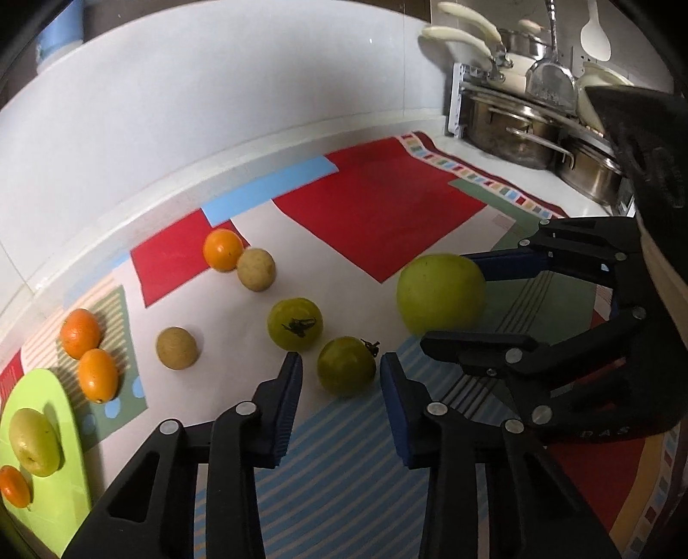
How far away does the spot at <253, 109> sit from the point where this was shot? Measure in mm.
I'd estimate 228 millimeters.
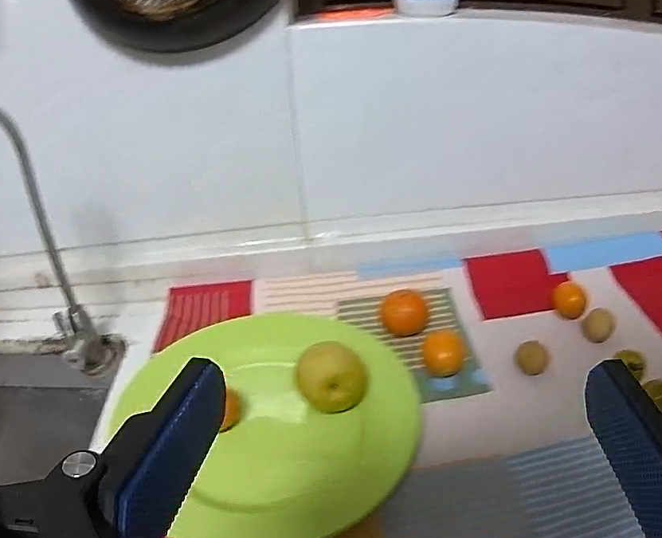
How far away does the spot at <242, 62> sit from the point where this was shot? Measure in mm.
I'd estimate 393 millimeters.
